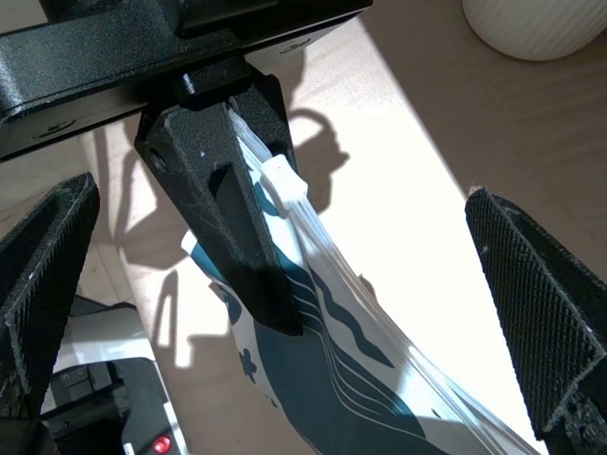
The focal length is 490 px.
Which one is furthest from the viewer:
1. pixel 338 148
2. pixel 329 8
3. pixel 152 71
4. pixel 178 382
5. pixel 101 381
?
pixel 101 381

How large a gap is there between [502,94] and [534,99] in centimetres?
1.9

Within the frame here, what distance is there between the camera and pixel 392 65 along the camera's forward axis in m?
0.33

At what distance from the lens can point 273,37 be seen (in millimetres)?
150

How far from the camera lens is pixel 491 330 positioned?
283mm

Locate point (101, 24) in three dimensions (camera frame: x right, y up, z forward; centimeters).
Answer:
(-5.0, 5.1, 11.5)

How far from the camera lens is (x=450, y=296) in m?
0.29

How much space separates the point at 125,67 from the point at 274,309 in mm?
81

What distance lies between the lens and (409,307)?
0.937ft

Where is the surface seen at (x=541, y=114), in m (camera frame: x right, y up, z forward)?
(0.145, 0.071, 0.322)

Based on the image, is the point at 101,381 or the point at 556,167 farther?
the point at 101,381

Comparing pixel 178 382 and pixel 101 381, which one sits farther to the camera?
pixel 101 381

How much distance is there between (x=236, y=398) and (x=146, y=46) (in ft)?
0.66

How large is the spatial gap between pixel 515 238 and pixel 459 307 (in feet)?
0.64

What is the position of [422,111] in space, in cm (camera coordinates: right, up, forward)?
(7.3, 7.4, 32.1)

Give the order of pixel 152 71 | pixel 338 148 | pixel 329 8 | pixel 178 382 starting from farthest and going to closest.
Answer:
pixel 338 148
pixel 178 382
pixel 329 8
pixel 152 71

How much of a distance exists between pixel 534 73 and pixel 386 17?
0.333 ft

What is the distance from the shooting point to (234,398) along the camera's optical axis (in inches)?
10.52

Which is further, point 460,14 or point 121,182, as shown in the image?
point 460,14

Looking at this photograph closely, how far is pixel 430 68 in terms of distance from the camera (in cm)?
33.0

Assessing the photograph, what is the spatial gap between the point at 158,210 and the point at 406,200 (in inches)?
5.92

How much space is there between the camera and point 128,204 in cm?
29.8

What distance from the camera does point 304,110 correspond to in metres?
0.32
